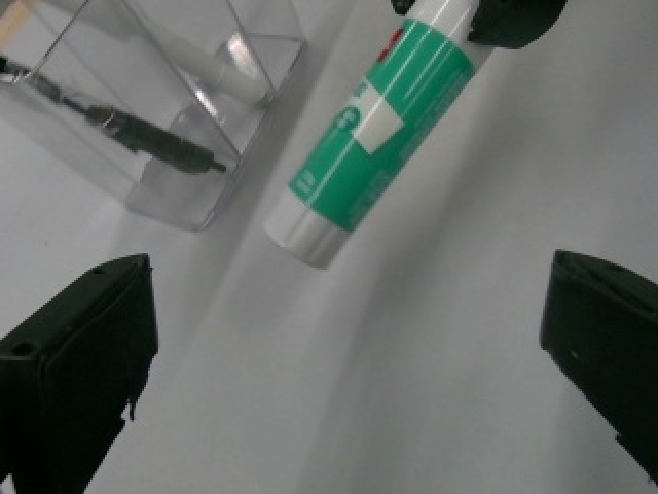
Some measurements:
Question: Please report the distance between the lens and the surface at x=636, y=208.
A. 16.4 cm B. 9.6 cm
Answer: A

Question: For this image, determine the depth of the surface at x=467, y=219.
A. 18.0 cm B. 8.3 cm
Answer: A

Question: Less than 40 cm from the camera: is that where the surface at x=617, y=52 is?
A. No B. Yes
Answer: B

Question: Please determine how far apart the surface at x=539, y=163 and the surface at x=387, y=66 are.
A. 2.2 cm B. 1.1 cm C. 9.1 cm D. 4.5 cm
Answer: C

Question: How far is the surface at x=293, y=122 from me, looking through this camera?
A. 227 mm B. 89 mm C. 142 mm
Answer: A

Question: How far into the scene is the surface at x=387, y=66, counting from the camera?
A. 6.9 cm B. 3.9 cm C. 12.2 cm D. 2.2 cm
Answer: C

